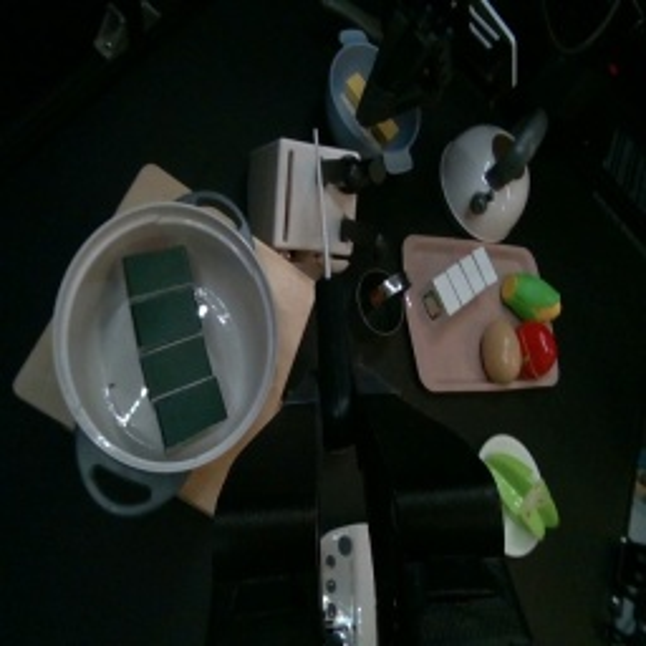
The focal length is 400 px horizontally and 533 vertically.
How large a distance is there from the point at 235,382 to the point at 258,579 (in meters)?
0.198

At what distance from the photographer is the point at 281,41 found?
1.609 feet

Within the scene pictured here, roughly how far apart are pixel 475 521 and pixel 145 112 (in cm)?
44.4

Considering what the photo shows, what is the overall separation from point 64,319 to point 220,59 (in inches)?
13.53

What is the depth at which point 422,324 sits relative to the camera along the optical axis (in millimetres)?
461

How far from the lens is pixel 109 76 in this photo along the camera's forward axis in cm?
39.9

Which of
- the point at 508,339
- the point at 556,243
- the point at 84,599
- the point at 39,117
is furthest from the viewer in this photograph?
the point at 556,243

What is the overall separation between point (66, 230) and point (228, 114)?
0.622 feet

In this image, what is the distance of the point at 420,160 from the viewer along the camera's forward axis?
52.3 cm

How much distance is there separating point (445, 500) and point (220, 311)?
0.222 metres

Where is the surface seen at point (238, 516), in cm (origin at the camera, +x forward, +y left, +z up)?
(7.1, 1.5, -2.6)

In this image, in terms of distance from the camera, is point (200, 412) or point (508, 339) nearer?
point (200, 412)

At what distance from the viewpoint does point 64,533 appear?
0.304 meters

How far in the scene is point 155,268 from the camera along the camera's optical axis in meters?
0.229

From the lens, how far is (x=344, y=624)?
0.331m

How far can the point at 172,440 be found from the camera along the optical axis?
0.694 feet

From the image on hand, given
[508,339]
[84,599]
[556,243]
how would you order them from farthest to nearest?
[556,243] → [508,339] → [84,599]

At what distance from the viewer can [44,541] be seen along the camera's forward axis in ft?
0.983

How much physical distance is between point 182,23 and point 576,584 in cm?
65.9

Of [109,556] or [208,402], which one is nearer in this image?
[208,402]

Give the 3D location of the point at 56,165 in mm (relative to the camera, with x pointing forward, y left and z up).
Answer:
(368, 251, 114)

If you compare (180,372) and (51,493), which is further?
(51,493)

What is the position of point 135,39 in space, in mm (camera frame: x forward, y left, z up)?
(403, 195, 223)
